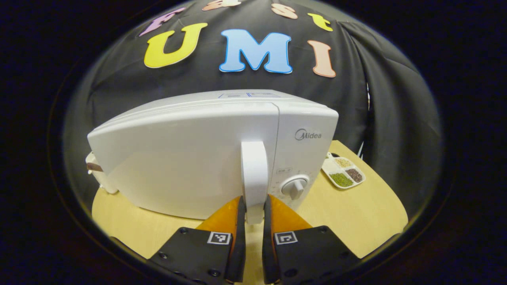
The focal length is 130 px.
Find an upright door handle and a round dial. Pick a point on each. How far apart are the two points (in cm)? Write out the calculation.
Upright door handle: at (254, 178), depth ≈ 10.1 cm
Round dial: at (295, 187), depth ≈ 15.5 cm
Offset in the image plane ≈ 6.4 cm
Depth offset = 15.5 - 10.1 = 5.4 cm
Total distance = √(offset in the image plane² + depth offset²) = √(6.4² + 5.4²) = 8.4 cm
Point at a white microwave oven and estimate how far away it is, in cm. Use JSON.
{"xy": [190, 158], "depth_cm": 12.3}
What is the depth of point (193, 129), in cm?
10.6
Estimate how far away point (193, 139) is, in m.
0.112
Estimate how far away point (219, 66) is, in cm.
47.1
